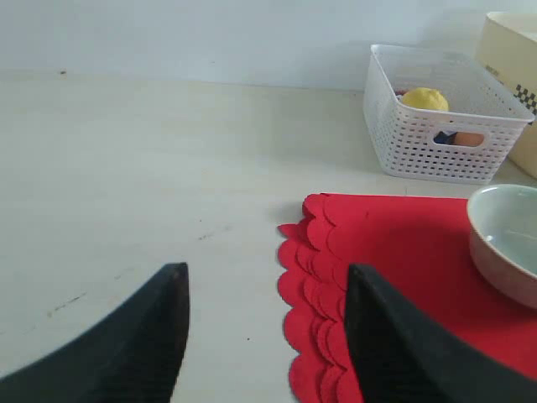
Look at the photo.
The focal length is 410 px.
[request] What forward advance puts the fingertips level with the red cloth at (413, 238)? Reply in plain English.
[reply] 24.7 cm forward.
[request] How far do I shift left or right to line up with the bowl at (502, 210)? Reply in plain English.
[reply] 21.5 cm to the right, approximately.
[request] What is the depth gap between the gripper fingertips and the bowl at (502, 210), along the approach direction only? Reply in plain English.
[reply] Approx. 25.1 cm.
[request] Q: lateral offset of the red cloth at (413, 238) from the end effector's fingertips. Reply in plain English.
[reply] 13.6 cm to the right.
